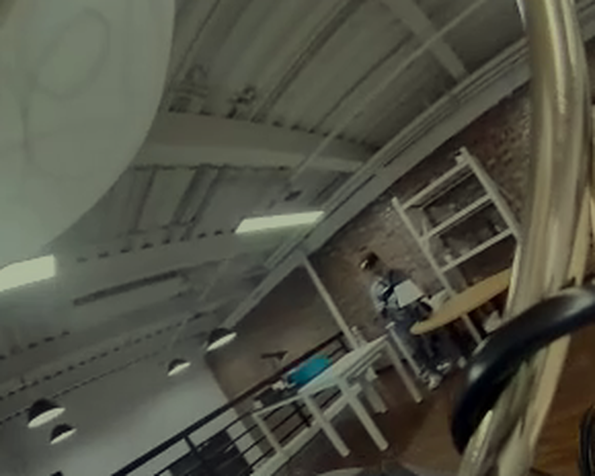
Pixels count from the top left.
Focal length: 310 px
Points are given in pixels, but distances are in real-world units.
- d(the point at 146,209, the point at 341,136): 2.29 m
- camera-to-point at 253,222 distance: 3.33 m
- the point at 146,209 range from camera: 3.20 m
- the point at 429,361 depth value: 2.88 m
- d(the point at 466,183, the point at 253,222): 2.58 m
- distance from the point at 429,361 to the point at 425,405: 0.57 m
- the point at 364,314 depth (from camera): 4.86 m
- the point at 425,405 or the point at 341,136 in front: The point at 425,405
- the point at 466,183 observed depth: 3.50 m
